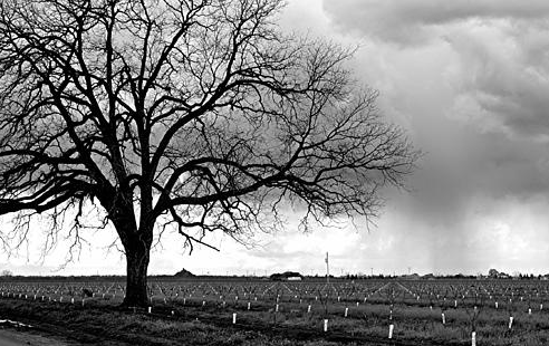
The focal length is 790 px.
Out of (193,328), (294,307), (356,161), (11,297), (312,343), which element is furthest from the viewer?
(11,297)

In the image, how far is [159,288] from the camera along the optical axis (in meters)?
74.2

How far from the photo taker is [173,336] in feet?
81.3

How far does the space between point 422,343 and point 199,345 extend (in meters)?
6.13

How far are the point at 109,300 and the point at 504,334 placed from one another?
90.0 ft

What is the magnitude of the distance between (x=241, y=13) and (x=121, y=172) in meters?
8.22

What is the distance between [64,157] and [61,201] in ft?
6.68

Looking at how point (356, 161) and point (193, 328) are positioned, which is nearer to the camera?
point (193, 328)

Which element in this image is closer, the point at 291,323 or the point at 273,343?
the point at 273,343

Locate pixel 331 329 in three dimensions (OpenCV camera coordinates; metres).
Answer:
(1.85, 5.04, 25.18)

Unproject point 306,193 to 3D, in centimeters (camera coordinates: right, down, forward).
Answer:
(129, 84, 3177)

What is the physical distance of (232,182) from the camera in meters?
32.1

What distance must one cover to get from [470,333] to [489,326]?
367 centimetres

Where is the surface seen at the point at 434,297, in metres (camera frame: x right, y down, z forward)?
(11.46, 8.91, 55.66)

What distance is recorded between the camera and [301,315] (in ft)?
105

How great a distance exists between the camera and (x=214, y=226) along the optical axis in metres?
33.9

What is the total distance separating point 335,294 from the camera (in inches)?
2305

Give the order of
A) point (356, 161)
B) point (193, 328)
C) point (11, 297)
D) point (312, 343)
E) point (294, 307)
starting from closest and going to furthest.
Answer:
point (312, 343) < point (193, 328) < point (356, 161) < point (294, 307) < point (11, 297)

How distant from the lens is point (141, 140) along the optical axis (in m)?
34.0

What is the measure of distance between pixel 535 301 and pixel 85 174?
28.9m

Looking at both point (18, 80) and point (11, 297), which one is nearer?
point (18, 80)

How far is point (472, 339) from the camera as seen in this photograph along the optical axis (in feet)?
63.5

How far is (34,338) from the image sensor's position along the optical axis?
24.6m
